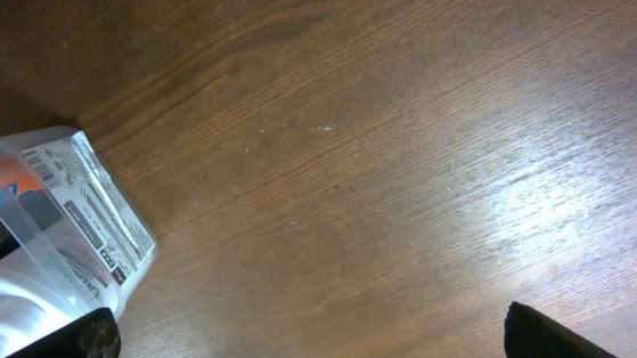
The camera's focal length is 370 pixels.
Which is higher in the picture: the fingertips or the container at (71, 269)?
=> the container at (71, 269)
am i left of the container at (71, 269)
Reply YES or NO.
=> NO
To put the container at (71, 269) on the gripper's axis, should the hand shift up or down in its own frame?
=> down
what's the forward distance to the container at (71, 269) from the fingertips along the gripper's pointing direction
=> 0.078 meters
